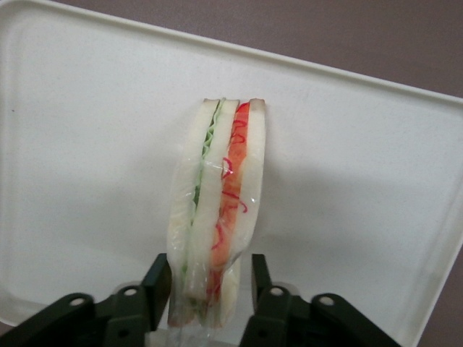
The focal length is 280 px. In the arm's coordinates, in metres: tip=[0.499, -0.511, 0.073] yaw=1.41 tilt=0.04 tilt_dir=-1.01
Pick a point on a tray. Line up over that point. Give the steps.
Tray: pixel (360, 220)
Going straight down, the gripper lands at: (212, 267)
Gap right in the image ≈ 0.113 m
Gap up in the image ≈ 0.003 m
Image right, in the arm's axes = (cos(yaw), sin(yaw)) = (cos(1.41), sin(1.41)) = (0.160, 0.987)
Image up, in the arm's axes = (-sin(yaw), cos(yaw)) = (-0.987, 0.160)
Move = gap right × image right + gap up × image up = 0.113 × (0.160, 0.987) + 0.003 × (-0.987, 0.160) = (0.015, 0.112) m
Target = tip + move = (0.499, -0.511) + (0.015, 0.112) = (0.514, -0.399) m
Length of the move = √(0.015² + 0.112²) = 0.113 m
Lined up already (within 0.02 m)? 0.113 ≥ 0.02, so no
